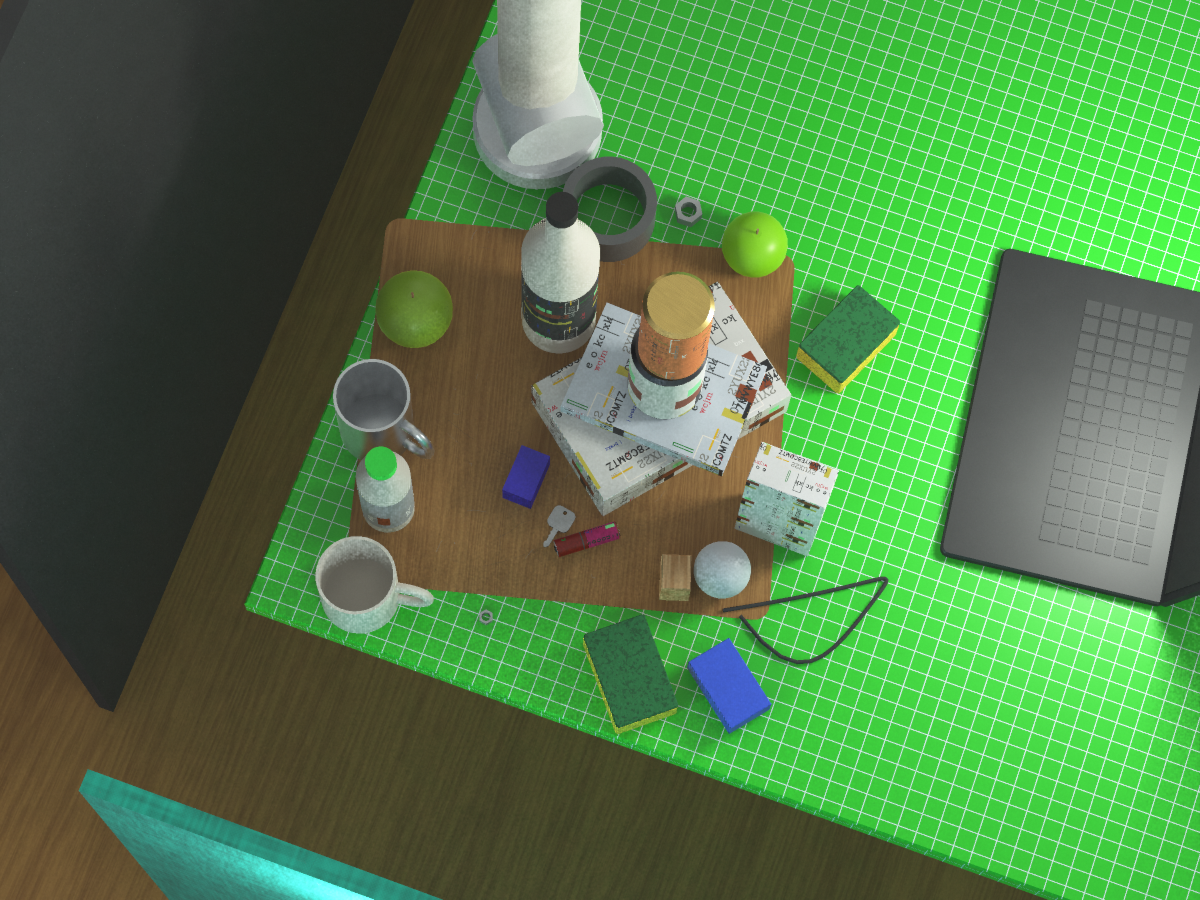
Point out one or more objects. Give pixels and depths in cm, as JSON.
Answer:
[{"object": "box", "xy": [785, 498], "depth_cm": 267.7}, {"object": "bottle", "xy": [559, 278], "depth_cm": 269.4}]

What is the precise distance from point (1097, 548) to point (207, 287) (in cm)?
116.0

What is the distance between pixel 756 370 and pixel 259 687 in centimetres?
114.7

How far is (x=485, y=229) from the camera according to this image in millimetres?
2921

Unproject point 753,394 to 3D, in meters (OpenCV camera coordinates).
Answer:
(0.152, -0.055, 2.797)

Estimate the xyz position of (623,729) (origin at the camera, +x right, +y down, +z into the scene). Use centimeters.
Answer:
(2.3, 27.3, 275.2)

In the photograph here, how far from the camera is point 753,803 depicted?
367.0 centimetres

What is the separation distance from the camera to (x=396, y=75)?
3967 millimetres

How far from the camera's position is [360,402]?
9.375ft

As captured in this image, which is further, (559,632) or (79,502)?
(79,502)

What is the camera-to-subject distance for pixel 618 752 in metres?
3.69

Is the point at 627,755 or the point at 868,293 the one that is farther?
the point at 627,755

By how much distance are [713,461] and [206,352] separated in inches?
37.38

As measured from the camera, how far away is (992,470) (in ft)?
9.33

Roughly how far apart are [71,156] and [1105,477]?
1.07m

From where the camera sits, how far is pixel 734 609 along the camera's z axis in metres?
2.80

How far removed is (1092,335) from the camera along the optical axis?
2890 mm
